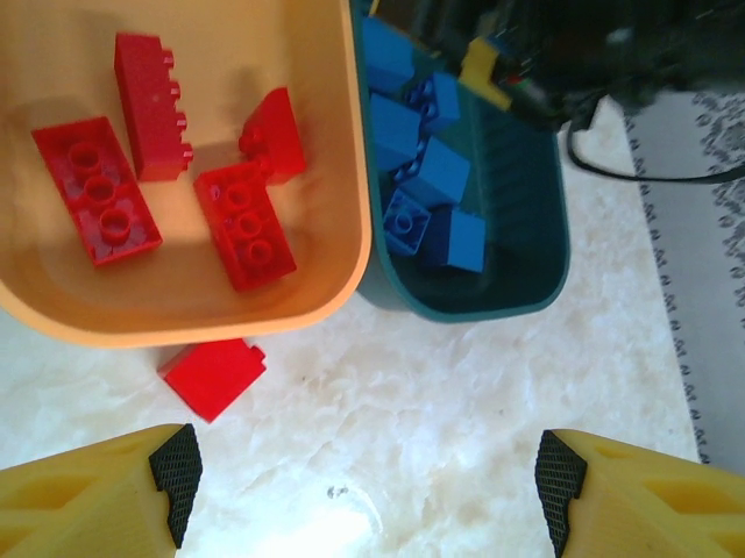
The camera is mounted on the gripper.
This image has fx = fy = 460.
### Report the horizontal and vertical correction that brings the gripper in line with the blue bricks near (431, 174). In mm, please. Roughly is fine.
Adjust 41 mm to the right and 3 mm up.

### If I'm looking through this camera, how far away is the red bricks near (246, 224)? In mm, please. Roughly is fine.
That's 247 mm.

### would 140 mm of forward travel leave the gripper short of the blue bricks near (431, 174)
Yep

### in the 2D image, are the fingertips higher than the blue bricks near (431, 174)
Nope.

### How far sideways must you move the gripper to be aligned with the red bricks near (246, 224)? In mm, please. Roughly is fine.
For the red bricks near (246, 224): 66 mm to the left.

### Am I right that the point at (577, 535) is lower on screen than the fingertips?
Yep.

